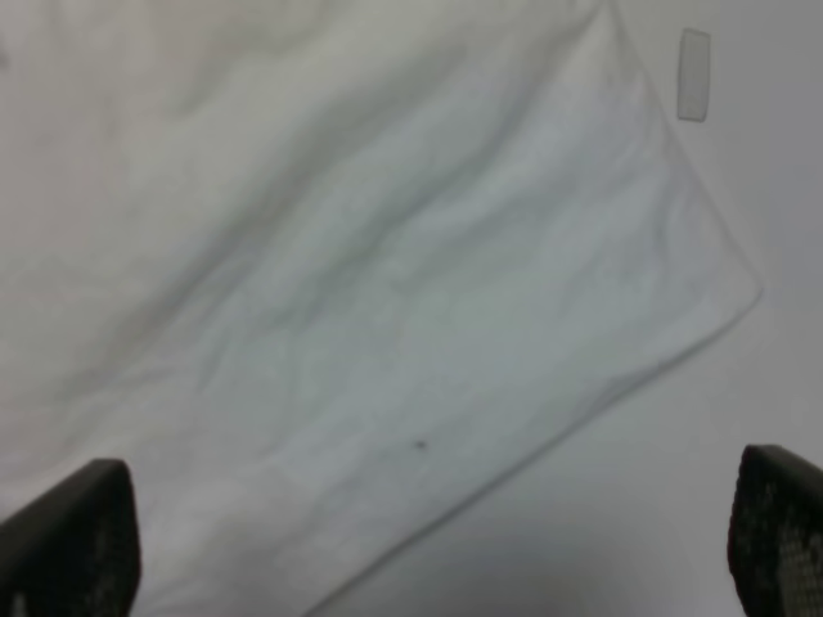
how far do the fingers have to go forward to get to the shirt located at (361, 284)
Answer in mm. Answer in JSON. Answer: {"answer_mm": 146}
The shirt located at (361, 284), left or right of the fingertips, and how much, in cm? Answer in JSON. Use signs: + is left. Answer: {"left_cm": 1.6}
